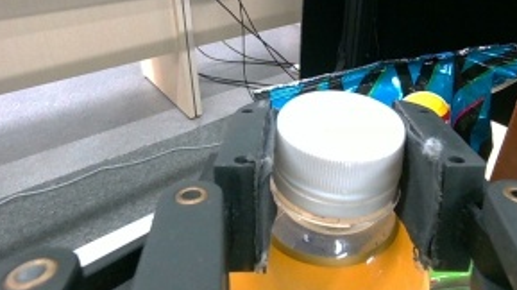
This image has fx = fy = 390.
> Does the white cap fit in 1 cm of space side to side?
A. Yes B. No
B.
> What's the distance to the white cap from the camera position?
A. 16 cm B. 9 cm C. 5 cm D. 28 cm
B.
